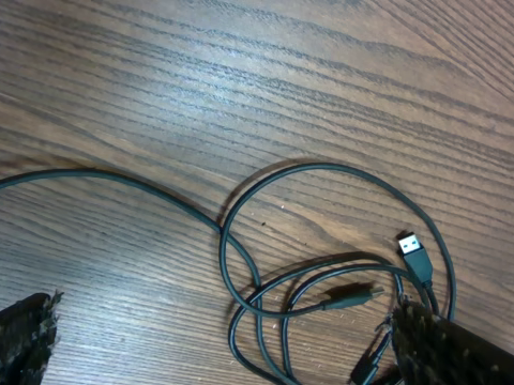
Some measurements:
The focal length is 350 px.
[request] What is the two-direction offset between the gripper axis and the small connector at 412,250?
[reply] right 13.2 cm / down 7.4 cm
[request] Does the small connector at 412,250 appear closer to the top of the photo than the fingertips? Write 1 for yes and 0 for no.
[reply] 1
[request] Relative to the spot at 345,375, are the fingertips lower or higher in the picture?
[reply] higher
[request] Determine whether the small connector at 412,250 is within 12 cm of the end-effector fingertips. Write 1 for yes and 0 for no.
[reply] 0
